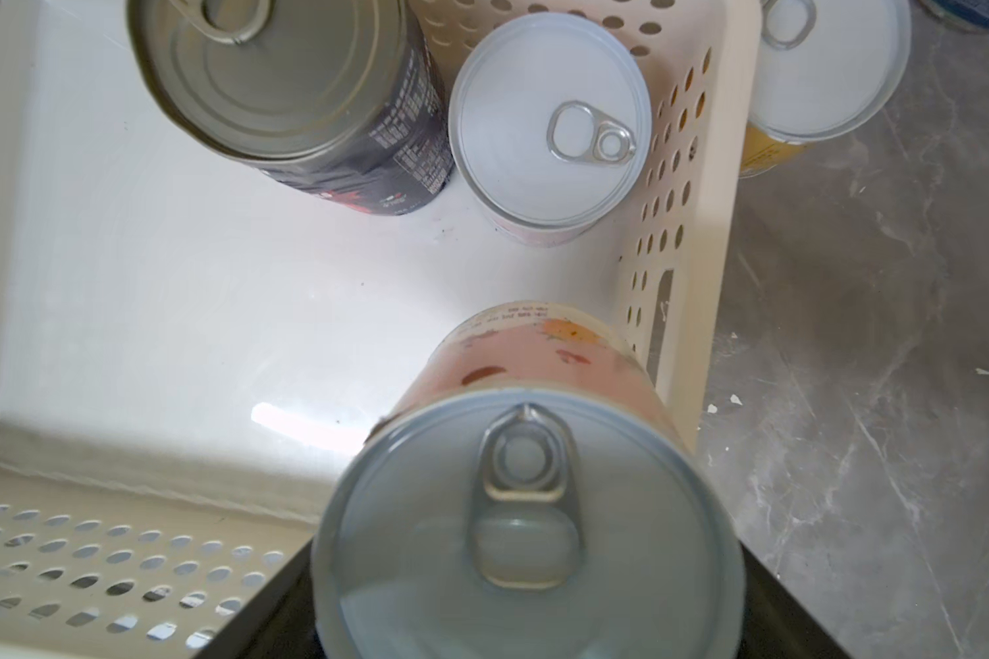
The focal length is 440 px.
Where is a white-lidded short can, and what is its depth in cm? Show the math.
Location: (550, 122)
Endpoints: (492, 33), (610, 210)
Apparent size = √((610 − 492)² + (210 − 33)²) = 213 px
Physical size ≈ 7.6 cm
Distance from the camera = focal length × physical size / apparent size = 440 × 7.6 / 213 = 15.7 cm
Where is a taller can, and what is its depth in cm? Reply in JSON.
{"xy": [286, 64], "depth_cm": 12.1}
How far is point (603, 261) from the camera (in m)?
0.228
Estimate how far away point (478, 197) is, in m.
0.168
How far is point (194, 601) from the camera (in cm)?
18.7
